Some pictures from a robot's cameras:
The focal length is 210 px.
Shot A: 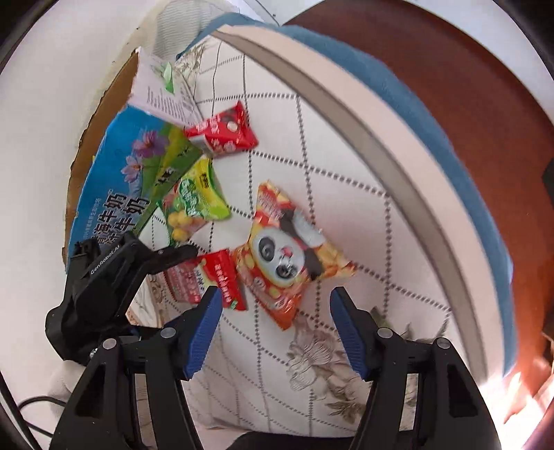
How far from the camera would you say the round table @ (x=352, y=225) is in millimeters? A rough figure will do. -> 161 millimetres.
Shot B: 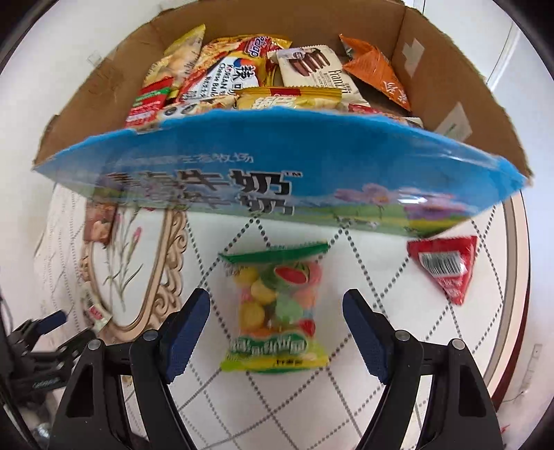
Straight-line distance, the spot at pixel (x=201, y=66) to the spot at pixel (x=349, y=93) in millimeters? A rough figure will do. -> 151 millimetres.
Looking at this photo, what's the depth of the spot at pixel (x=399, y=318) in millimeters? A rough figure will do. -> 110 millimetres.
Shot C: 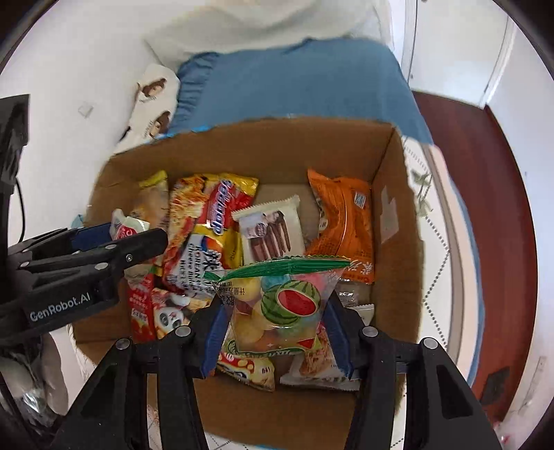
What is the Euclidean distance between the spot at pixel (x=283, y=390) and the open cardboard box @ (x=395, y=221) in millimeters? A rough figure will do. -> 197 millimetres.
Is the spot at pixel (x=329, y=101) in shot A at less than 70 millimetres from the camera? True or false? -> False.
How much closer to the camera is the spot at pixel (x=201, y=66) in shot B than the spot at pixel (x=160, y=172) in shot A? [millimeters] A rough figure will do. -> 58 millimetres.
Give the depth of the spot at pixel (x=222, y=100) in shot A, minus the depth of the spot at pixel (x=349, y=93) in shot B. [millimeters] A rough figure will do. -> 79 millimetres.
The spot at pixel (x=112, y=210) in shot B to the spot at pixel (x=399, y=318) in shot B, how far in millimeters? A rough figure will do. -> 297 millimetres.
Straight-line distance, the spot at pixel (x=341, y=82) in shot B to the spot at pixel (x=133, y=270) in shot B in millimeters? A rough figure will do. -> 267 millimetres.
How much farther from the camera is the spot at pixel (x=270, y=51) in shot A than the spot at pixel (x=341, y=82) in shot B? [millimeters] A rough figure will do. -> 39 millimetres.
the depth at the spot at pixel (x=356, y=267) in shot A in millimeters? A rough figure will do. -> 162 millimetres.
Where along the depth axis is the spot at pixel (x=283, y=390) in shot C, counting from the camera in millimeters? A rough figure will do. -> 179 millimetres.
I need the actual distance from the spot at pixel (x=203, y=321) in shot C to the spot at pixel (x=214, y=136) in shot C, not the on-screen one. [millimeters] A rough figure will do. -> 164 millimetres.
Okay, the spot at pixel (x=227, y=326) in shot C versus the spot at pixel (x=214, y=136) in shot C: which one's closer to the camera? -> The spot at pixel (x=227, y=326) in shot C.
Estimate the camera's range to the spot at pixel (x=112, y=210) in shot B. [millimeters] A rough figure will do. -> 199 millimetres.
